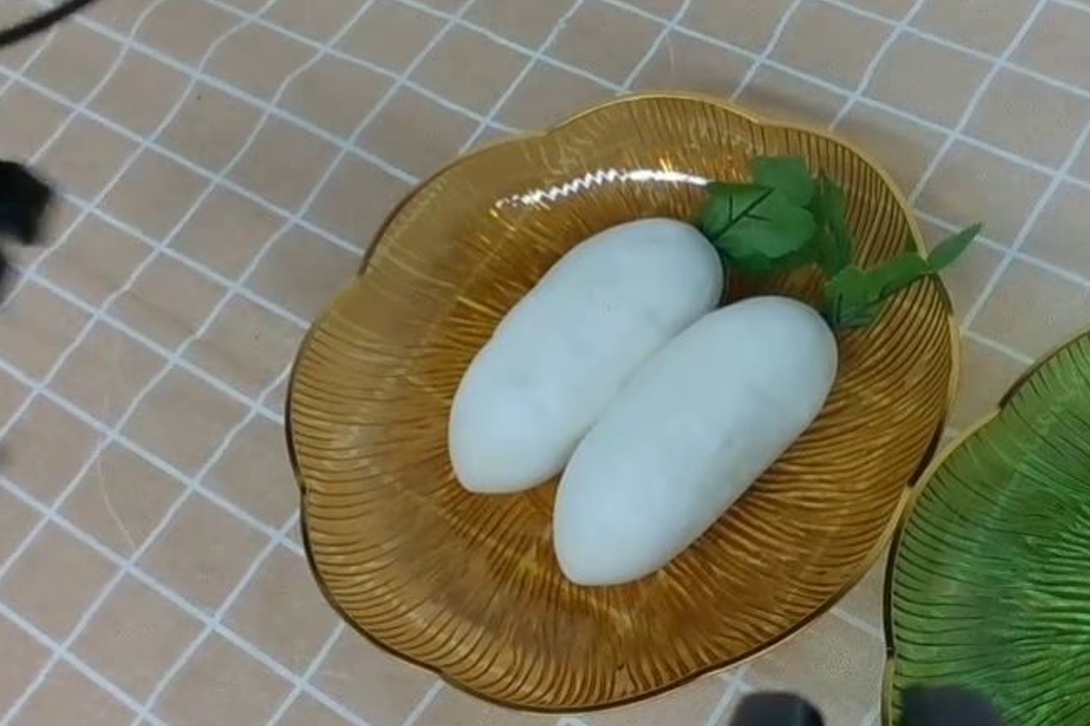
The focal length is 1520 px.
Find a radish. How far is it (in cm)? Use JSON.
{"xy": [628, 287], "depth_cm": 52.0}
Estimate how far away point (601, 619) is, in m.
0.522
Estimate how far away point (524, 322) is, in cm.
52.3
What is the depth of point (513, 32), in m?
0.664
